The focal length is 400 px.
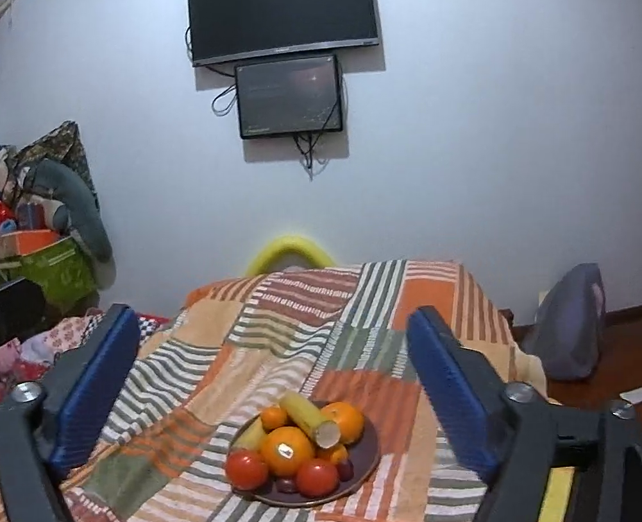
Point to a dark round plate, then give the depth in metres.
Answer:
[369,452], 0.456 metres

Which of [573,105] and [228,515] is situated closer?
[228,515]

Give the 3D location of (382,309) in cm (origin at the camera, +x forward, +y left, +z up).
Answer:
(80.2, -12.6, -9.9)

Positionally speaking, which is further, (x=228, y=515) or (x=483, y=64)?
(x=483, y=64)

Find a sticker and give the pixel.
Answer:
(286,449)

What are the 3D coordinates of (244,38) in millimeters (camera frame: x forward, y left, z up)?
(1300, 274, 828)

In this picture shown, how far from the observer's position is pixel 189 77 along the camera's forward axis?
1434mm

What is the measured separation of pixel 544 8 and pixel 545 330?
130.1 centimetres

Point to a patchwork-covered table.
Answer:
(283, 337)

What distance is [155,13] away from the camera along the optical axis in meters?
1.348

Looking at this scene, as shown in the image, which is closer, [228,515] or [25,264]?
[228,515]

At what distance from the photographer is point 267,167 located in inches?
60.20

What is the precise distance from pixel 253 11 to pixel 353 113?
1.812ft

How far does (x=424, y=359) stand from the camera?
0.119 meters

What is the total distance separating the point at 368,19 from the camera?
1.247 meters

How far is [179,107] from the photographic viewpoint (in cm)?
147.8

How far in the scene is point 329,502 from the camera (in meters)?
0.391

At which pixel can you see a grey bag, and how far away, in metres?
[571, 324], 1.317 metres

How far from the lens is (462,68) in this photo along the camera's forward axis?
132.7cm

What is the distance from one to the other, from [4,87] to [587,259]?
3.092 meters

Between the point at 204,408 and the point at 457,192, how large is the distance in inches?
49.62
